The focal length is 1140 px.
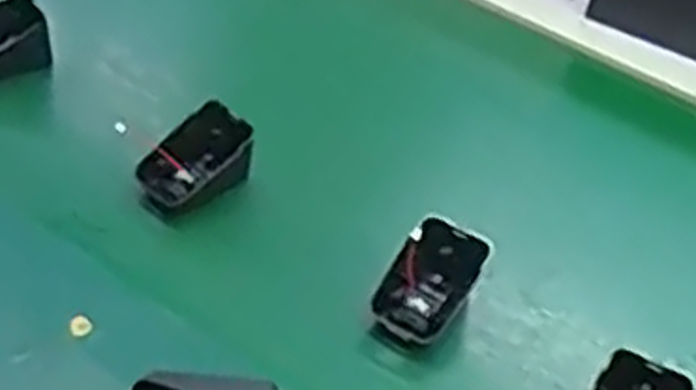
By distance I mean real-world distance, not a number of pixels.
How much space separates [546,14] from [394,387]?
0.394 metres

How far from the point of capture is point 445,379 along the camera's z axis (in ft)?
1.962

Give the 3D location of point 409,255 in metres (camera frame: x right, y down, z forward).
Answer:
(0.033, 0.032, 0.605)

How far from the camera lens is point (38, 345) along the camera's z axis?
22.32 inches

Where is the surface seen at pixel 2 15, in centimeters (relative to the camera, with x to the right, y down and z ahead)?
(-22.3, -11.6, 72.6)

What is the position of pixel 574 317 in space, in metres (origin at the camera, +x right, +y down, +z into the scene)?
(0.125, 0.068, 0.632)

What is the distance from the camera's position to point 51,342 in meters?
0.570

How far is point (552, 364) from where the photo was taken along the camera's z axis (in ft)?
1.982

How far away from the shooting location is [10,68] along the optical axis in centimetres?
72.7

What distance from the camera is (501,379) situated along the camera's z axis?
1.956 feet

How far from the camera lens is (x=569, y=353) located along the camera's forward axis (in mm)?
610

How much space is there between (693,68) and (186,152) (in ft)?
1.245

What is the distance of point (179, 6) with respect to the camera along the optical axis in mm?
833

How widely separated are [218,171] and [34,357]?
15.6cm

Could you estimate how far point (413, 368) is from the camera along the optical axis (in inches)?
23.71
